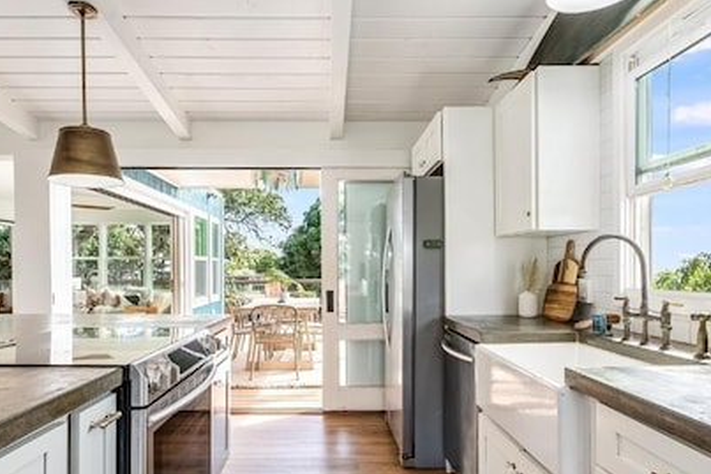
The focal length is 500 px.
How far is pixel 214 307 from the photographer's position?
25.7ft

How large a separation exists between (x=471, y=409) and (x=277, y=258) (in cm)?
952

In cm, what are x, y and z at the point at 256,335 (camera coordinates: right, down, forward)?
(-107, 107, 537)

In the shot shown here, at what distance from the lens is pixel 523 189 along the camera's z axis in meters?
2.58

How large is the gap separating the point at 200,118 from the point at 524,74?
7.89 feet

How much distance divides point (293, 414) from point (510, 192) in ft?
7.90

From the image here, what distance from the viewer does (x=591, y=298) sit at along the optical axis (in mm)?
2512

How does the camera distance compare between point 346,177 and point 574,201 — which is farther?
point 346,177

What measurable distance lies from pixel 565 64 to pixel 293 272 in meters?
9.38

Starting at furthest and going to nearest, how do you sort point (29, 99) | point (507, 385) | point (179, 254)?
point (179, 254) → point (29, 99) → point (507, 385)

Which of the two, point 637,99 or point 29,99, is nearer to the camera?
point 637,99

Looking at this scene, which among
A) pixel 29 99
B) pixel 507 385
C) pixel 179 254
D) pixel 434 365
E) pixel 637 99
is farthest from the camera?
pixel 179 254

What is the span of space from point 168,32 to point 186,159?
1376 millimetres

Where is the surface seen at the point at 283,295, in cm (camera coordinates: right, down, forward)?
(-93, 75, 640)

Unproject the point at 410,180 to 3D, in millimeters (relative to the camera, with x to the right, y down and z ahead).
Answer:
(321, -329, 3013)

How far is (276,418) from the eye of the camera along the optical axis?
3.81 m

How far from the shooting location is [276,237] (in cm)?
1174

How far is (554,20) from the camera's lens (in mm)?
2704

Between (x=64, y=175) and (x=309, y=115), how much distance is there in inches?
80.7

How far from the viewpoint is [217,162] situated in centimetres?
397

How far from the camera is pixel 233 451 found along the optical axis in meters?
3.11

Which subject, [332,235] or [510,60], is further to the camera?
[332,235]

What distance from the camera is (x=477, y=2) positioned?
2.57m
